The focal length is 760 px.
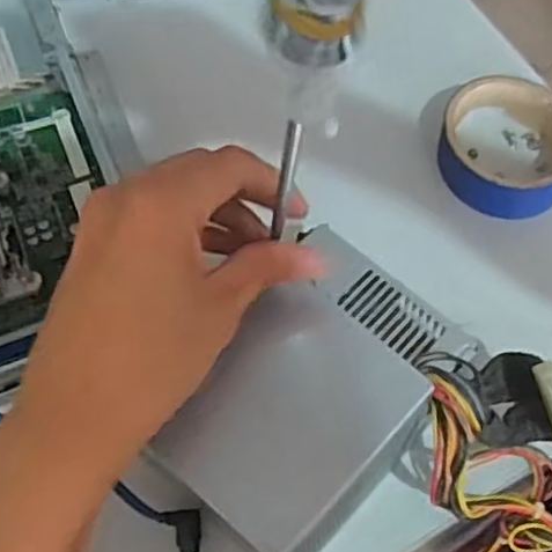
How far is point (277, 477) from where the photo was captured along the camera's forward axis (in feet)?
1.058

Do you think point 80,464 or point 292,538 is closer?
point 80,464

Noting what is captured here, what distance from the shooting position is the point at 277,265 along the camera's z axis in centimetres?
32.7

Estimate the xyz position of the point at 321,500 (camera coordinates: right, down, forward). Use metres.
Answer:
(0.019, 0.095, 0.314)

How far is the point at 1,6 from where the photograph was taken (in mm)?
597

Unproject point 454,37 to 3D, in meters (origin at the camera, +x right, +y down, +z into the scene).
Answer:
(0.131, -0.174, 0.555)

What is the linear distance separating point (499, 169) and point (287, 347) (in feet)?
0.732

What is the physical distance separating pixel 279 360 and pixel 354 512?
0.339 feet

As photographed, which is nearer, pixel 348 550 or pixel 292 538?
pixel 292 538

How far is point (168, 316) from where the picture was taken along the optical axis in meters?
0.290

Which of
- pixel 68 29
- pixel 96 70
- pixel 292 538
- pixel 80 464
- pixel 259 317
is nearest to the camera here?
pixel 80 464

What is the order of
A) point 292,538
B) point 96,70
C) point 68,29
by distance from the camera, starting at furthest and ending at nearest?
point 68,29 → point 96,70 → point 292,538

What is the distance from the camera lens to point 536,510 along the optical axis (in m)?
0.384

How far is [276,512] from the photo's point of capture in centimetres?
31.3

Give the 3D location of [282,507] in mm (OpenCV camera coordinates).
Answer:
(3, 97, 314)

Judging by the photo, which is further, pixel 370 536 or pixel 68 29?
pixel 68 29

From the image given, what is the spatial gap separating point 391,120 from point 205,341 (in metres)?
0.266

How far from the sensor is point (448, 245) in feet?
1.556

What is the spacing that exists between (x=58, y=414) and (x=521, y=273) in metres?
0.301

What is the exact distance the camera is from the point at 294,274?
330mm

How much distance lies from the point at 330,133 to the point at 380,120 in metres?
0.035

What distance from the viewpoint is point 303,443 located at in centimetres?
33.0

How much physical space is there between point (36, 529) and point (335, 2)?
19.3 centimetres
